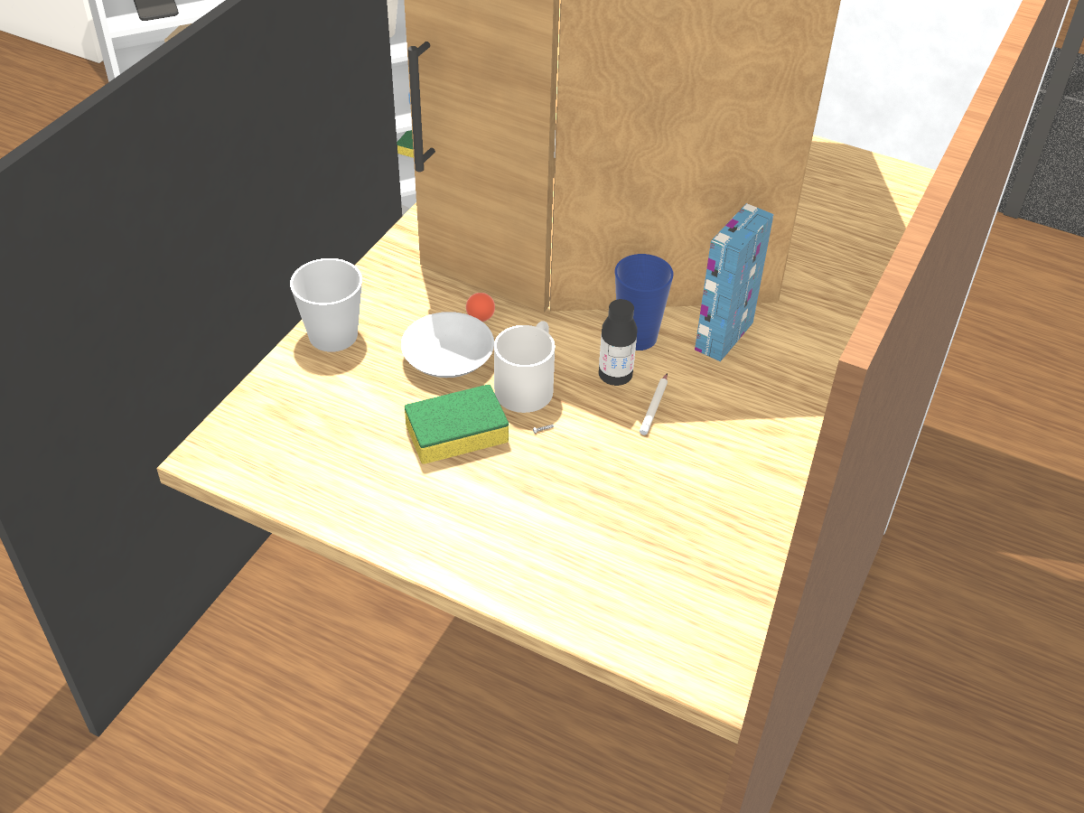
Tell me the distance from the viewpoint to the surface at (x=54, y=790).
211cm
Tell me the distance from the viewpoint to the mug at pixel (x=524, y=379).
149cm
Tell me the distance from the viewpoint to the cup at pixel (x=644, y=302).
154cm
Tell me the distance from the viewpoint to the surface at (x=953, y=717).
225cm
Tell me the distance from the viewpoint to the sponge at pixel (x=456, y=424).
147cm
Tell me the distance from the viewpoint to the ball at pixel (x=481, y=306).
162cm
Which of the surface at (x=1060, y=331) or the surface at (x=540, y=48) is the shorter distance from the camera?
the surface at (x=540, y=48)
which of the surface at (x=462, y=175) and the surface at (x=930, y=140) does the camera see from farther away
the surface at (x=930, y=140)
